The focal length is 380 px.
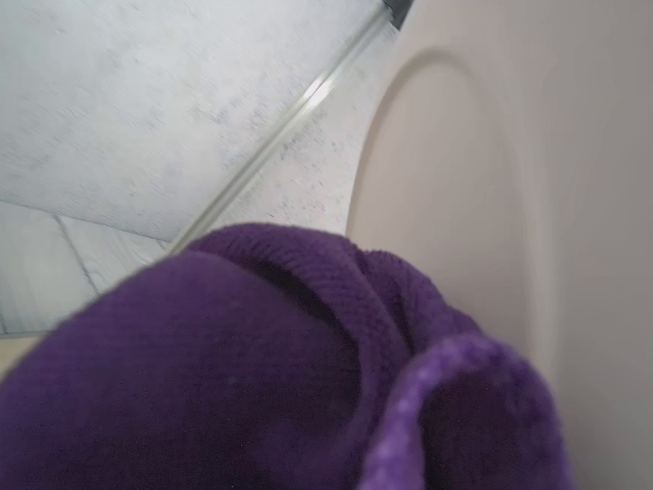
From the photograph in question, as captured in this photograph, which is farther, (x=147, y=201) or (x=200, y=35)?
(x=147, y=201)

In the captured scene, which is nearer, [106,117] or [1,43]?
[1,43]

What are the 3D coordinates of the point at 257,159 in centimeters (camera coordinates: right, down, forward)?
(-14.4, -17.0, 83.9)

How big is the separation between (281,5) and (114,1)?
0.840 ft

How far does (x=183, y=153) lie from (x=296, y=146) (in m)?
0.230

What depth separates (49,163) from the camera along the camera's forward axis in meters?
0.579

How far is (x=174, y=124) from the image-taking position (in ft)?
2.204

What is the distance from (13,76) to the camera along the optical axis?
47.8cm

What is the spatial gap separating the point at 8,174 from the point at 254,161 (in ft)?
1.342

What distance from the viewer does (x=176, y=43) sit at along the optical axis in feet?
1.890

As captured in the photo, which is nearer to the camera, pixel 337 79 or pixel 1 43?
pixel 1 43

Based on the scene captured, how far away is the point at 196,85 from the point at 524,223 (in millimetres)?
671

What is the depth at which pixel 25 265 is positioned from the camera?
66.6 centimetres

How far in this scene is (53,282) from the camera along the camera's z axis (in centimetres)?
74.1

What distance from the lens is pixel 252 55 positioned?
0.675 metres

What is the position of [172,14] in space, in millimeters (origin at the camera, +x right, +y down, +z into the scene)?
(-205, -289, 544)

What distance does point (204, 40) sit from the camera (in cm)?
60.1

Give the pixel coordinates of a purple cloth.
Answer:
(213,410)
